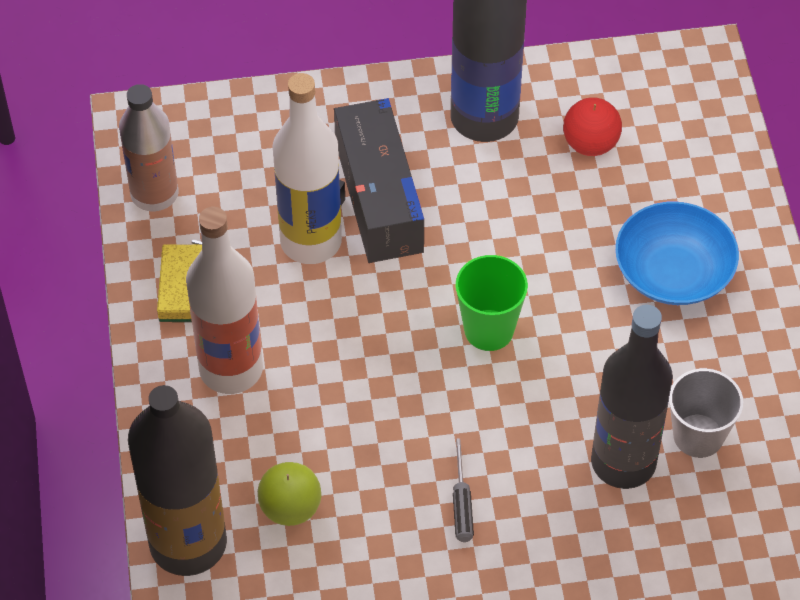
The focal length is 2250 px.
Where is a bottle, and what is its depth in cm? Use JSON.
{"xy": [148, 151], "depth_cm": 269.3}
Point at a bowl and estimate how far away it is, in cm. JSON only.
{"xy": [677, 253], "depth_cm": 275.2}
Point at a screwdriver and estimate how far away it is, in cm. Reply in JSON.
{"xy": [462, 504], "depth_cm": 254.2}
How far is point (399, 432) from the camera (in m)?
2.617
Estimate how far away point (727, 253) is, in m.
2.729
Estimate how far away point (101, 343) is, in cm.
362.7
